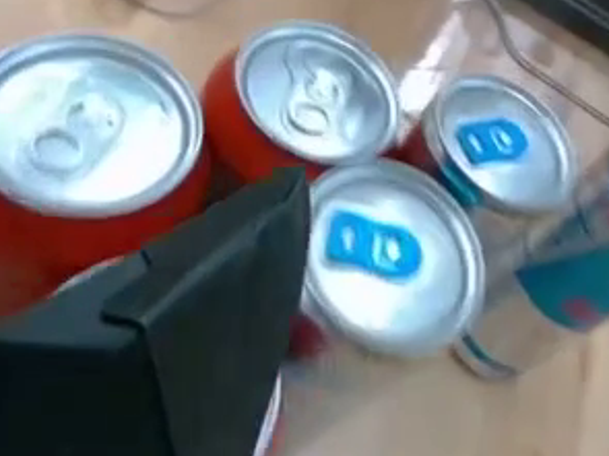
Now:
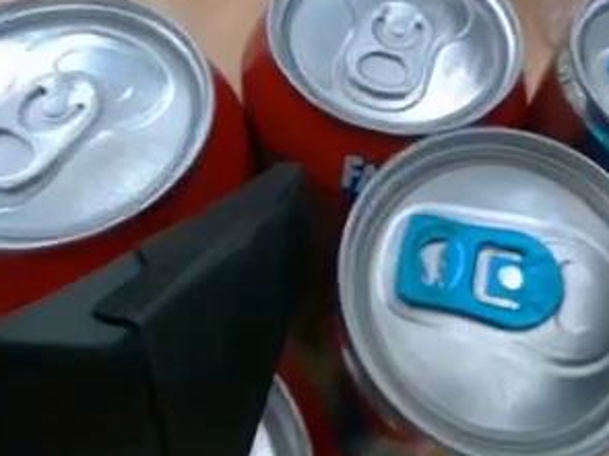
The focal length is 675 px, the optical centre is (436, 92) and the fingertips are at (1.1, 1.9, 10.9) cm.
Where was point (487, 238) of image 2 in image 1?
[380, 228]
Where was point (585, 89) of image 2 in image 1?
[443, 145]
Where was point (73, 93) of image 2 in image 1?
[105, 113]
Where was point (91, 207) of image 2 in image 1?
[116, 193]
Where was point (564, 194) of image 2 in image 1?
[425, 207]
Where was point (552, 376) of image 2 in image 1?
[410, 305]
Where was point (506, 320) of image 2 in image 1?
[388, 273]
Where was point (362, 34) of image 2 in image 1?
[297, 89]
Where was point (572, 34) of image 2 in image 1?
[436, 107]
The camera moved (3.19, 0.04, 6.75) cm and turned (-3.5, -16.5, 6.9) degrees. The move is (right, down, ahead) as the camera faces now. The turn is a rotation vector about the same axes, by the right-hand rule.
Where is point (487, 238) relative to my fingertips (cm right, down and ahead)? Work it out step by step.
Same point in image 1: (380, 228)
Lens distortion: small
Corrected for the turn = (380, 228) rotated by (3.5, 16.5, -6.9) degrees = (590, 182)
Shift in x = 590 - 487 = 103 px
Pixels from centre = 590 - 436 = 154 px
Depth = (focal length × move right - pixels from centre × move ahead) / shift = (675 × 3.19 - 154 × 6.75) / 103 = (2153.25 - 1039.5) / 103 = 1113.75 / 103 = 10.8 cm
Right of the camera = (x - centre x) × depth / focal length = (487 - 436) × 10.8 / 675 = 0.8 cm
Down from the camera = (y - centre y) × depth / focal length = (238 - 92) × 10.8 / 675 = 2.3 cm
Offset = (right, down, depth) - fingertips = (0.8, 2.3, 10.8) - (1.1, 1.9, 10.9) = (-0.3, 0.4, -0.1) cm
Between the fingers? yes
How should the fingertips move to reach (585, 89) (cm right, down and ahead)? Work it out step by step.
Same point in image 1: (443, 145)
Lens distortion: small
Corrected for the turn = (443, 145) rotated by (3.5, 16.5, -6.9) degrees = (647, 92)
Shift in x = 647 - 585 = 62 px
Pixels from centre = 647 - 436 = 211 px
Depth = (focal length × move right - pixels from centre × move ahead) / shift = (675 × 3.19 - 211 × 6.75) / 62 = (2153.25 - 1424.25) / 62 = 729 / 62 = 11.8 cm
Right of the camera = (x - centre x) × depth / focal length = (585 - 436) × 11.8 / 675 = 2.6 cm
Down from the camera = (y - centre y) × depth / focal length = (89 - 92) × 11.8 / 675 = -0.1 cm
Offset = (right, down, depth) - fingertips = (2.6, -0.1, 11.8) - (1.1, 1.9, 10.9) = (1.5, -2.0, 0.9) cm
Between the fingers? maybe
